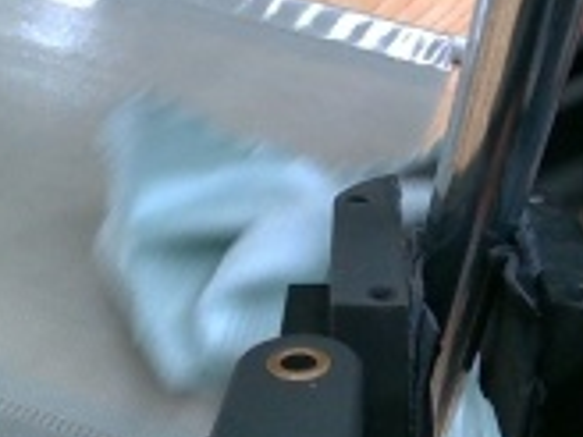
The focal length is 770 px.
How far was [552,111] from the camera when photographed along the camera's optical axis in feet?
0.272

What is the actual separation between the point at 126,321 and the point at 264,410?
14.7cm

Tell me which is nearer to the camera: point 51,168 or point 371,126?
point 51,168

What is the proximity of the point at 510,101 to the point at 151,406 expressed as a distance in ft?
0.442

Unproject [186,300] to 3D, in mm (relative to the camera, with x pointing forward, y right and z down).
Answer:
(205, -27, 21)

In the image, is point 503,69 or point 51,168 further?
point 51,168

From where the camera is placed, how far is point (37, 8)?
0.343m

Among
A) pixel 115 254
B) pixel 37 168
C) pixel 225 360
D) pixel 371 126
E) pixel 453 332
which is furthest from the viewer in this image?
pixel 371 126

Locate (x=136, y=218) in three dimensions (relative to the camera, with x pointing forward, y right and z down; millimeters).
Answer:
(219, -42, 0)

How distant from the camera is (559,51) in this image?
0.255ft

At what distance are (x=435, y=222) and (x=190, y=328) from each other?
0.384 feet

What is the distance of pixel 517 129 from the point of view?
0.082 m

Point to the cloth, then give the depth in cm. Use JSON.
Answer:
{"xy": [197, 250], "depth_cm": 21.8}

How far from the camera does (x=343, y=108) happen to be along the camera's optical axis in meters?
0.306

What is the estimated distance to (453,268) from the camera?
93 mm

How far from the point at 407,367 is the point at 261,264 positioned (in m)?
0.122

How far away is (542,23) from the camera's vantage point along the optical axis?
0.076 m

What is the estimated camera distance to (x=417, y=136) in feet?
0.968
